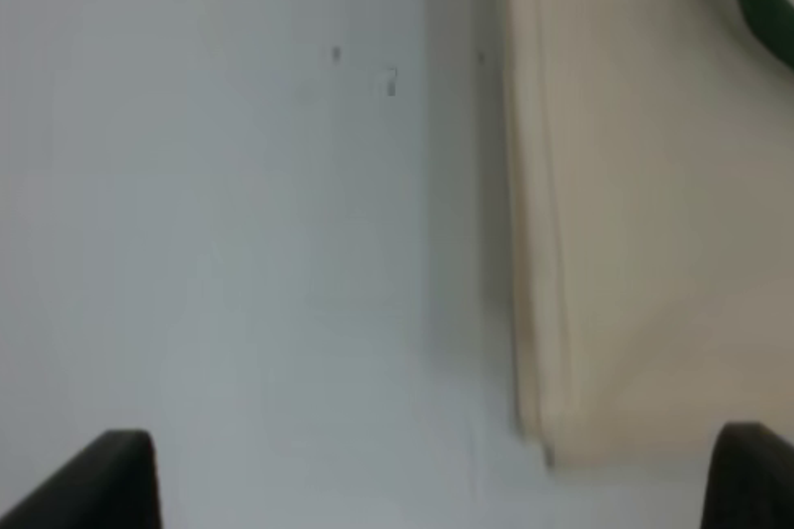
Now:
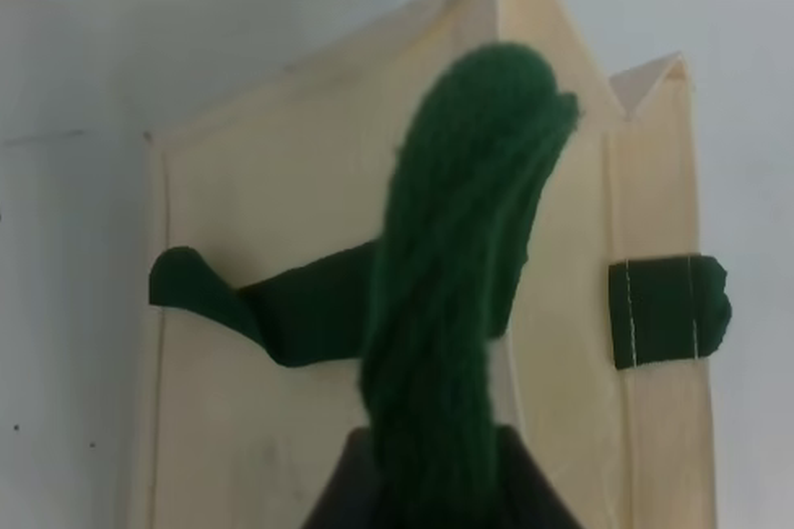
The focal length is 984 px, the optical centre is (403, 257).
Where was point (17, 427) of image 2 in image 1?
out of view
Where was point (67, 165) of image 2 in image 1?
out of view
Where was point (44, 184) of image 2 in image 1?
out of view
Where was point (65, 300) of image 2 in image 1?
out of view
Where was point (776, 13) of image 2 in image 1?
out of view
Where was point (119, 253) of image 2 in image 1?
out of view
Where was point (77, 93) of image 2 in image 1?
out of view
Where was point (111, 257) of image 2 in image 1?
out of view
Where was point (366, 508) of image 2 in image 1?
on the gripper
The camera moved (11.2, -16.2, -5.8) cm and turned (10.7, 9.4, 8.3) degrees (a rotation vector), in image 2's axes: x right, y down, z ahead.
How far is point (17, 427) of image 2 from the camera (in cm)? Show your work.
Match in image 1: out of view, so can't triangulate
Depth by eye: about 43.7 cm
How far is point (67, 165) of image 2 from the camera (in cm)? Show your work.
Match in image 1: out of view, so can't triangulate
Depth by eye: about 46.5 cm
